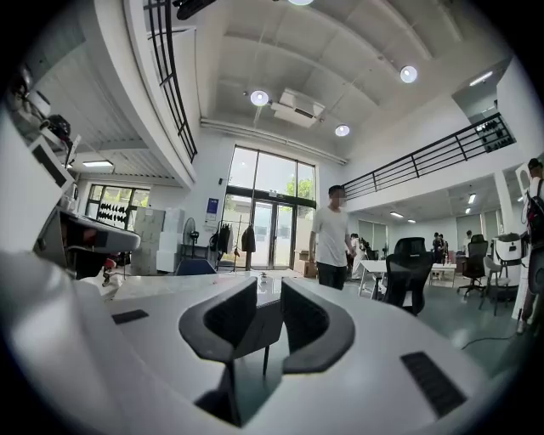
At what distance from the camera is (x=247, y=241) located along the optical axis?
142.69 inches

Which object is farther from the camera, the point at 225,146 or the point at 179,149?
the point at 225,146

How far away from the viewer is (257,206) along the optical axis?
4.31 m

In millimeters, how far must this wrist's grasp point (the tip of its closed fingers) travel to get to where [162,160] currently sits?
3007

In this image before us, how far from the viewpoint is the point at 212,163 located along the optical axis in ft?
12.47

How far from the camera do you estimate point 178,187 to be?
335.6 cm

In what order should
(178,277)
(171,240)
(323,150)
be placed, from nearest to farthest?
1. (178,277)
2. (171,240)
3. (323,150)

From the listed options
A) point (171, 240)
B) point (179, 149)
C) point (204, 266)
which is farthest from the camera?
point (171, 240)

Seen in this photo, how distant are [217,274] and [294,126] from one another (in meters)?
5.44

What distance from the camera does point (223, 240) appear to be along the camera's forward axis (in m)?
3.37

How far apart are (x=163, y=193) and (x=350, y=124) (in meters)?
7.05

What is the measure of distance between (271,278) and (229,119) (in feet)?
16.78

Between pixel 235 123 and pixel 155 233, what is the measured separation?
170.20 inches

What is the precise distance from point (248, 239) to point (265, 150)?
133.07 inches

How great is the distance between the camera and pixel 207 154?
379.2 centimetres

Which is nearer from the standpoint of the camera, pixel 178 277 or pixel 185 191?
pixel 178 277

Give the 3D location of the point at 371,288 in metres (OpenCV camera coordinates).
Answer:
(2.404, 1.731, 2.379)

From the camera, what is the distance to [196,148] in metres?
3.68

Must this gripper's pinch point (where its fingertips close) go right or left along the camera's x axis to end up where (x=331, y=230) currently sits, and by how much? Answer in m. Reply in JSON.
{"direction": "right", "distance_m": 0.771}

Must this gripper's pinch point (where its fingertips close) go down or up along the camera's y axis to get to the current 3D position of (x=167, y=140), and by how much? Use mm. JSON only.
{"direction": "up", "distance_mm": 1431}

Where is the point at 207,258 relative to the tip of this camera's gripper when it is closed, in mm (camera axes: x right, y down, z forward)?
(-1818, 1148, 3228)

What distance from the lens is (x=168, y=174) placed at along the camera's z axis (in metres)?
2.89

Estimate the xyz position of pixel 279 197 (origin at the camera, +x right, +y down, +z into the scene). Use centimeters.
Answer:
(26.1, -68.5, 454.2)

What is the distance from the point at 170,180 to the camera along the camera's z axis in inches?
125.07

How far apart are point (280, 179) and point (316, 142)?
7.763ft

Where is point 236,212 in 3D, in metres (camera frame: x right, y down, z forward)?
(-1.131, -0.122, 4.028)

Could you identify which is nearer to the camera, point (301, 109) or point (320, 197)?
point (301, 109)
